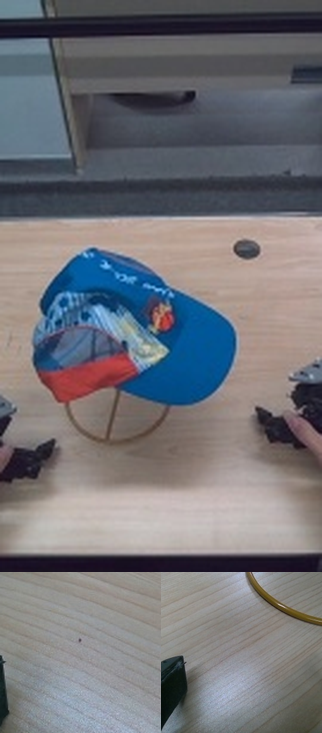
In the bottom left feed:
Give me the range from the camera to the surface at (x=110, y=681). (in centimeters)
10.6cm

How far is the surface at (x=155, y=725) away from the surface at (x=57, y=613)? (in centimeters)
6.8cm

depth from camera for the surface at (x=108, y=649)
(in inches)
4.5in

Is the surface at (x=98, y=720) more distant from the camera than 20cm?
no

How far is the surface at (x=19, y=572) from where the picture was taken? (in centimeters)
13.7cm

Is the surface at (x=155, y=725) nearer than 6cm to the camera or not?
no

